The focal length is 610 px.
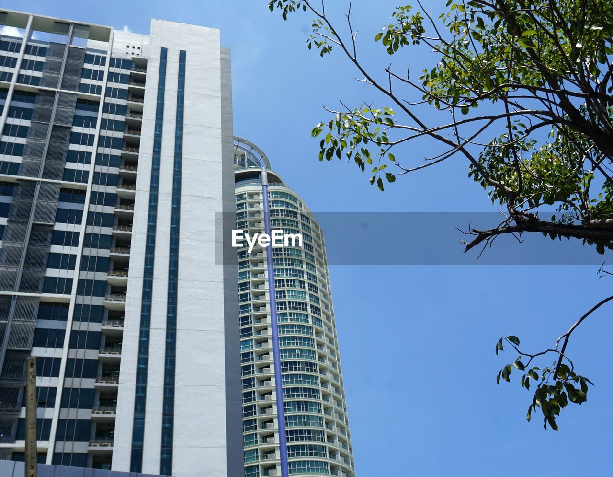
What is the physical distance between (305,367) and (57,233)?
4043 centimetres

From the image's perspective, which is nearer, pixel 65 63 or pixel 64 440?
pixel 64 440

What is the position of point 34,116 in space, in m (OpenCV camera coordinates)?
(-23.38, -10.50, 52.62)

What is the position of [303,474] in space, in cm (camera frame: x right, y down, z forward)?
(-36, 2711, 7025)

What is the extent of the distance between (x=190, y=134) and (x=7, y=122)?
50.0 ft

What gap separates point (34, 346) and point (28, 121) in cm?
2078

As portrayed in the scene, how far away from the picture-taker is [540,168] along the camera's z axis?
31.0ft

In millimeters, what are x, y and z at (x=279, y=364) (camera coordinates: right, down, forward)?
(-2631, 12249, 59500)

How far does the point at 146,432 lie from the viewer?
130ft

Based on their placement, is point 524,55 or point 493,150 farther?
point 493,150

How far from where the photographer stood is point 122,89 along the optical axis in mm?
57062

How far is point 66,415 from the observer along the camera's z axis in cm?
4025

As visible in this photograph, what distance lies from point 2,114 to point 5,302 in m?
17.9

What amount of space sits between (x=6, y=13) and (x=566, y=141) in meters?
60.7

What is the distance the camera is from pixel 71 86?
55281mm

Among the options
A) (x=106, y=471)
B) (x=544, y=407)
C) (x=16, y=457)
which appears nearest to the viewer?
(x=544, y=407)

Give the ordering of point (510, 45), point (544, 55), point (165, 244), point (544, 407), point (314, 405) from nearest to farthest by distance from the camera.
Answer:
point (544, 407) < point (510, 45) < point (544, 55) < point (165, 244) < point (314, 405)

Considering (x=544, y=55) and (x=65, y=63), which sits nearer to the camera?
(x=544, y=55)

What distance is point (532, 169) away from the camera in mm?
9570

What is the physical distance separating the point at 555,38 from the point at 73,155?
167 ft

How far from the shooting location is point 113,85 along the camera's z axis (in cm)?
5700

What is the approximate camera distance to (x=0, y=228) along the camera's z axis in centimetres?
4662

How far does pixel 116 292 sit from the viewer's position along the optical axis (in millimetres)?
47062
